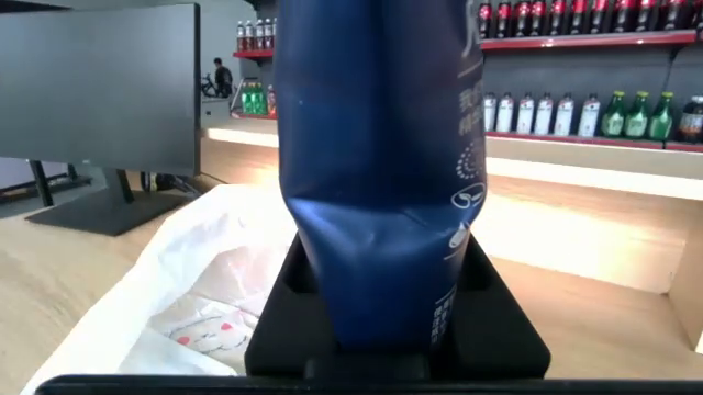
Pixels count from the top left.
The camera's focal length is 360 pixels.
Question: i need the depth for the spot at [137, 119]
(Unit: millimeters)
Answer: 665

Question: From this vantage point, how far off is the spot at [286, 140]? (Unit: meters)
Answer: 0.058

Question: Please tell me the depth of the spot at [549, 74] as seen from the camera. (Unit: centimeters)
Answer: 166.8

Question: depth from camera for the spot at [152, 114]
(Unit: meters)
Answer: 0.655

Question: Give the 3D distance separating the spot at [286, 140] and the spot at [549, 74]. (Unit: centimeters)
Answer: 194.0

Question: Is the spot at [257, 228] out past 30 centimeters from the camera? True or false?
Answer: True.

